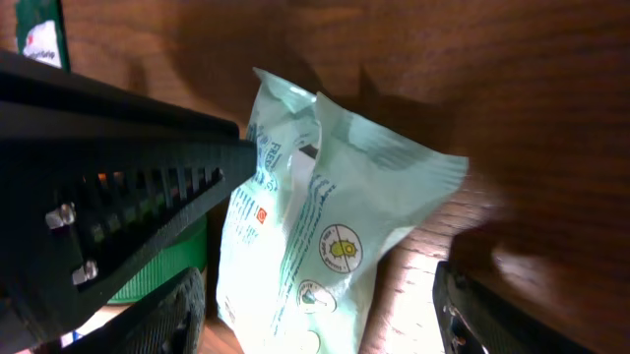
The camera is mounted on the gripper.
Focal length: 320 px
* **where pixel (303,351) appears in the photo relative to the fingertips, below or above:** below
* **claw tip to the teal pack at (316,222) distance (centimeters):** 2
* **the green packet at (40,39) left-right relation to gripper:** left
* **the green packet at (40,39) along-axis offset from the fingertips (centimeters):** 23
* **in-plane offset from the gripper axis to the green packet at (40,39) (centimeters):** 24 left / 6 up
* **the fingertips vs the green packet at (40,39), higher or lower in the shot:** lower
